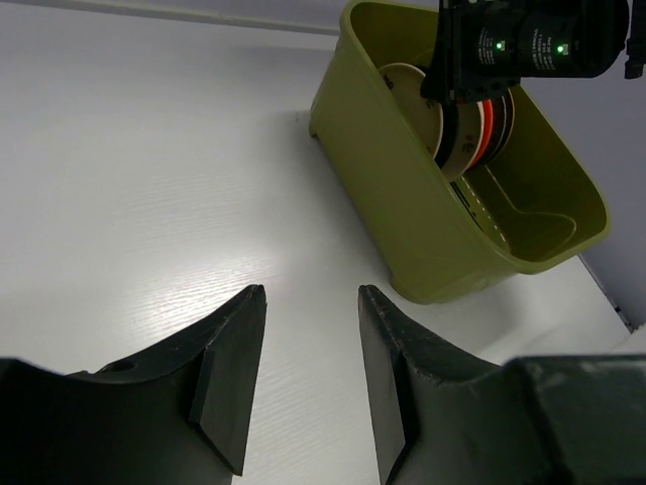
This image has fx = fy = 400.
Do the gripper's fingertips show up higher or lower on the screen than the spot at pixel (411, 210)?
The gripper's fingertips are lower in the shot.
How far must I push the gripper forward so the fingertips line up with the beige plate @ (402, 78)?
14.6 inches in the pointing direction.
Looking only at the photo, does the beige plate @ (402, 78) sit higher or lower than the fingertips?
In the photo, the beige plate @ (402, 78) appears higher than the fingertips.
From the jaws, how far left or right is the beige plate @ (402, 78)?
Something like 3.9 inches right.
